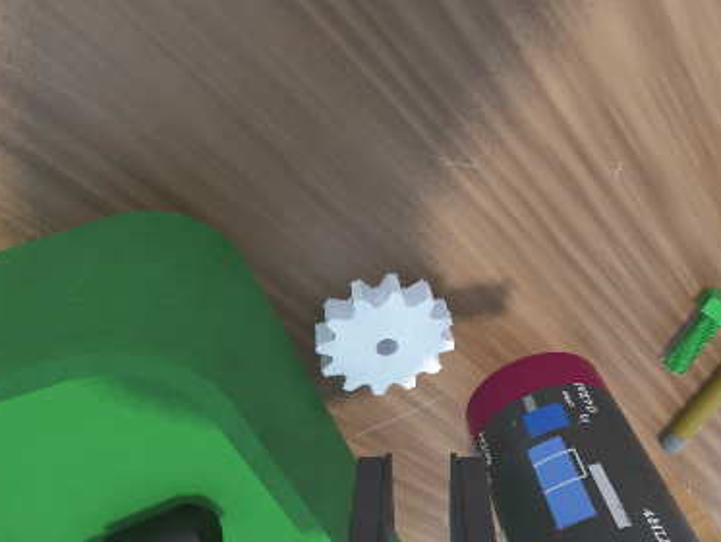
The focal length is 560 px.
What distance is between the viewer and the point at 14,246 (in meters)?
0.150

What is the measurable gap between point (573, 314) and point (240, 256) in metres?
0.113

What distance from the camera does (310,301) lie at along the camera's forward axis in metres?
0.172

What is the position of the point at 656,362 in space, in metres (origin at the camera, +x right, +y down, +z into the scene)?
(0.115, 0.036, 0.211)

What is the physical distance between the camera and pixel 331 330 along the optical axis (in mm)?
168

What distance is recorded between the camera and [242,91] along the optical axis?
0.132m

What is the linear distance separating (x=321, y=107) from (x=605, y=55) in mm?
73

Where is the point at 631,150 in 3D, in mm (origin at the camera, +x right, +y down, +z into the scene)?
(77, -34, 152)

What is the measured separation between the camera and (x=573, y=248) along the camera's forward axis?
17.2cm

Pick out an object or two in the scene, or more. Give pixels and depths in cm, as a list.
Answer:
- bin (115, 434): 19.3 cm
- bottle (590, 492): 15.8 cm
- gear (379, 322): 16.8 cm
- bolt (704, 328): 19.0 cm

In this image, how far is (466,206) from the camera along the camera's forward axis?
0.158 m

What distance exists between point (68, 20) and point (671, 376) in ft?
0.754

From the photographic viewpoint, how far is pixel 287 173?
0.478 feet

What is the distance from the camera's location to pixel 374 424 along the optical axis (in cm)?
21.2
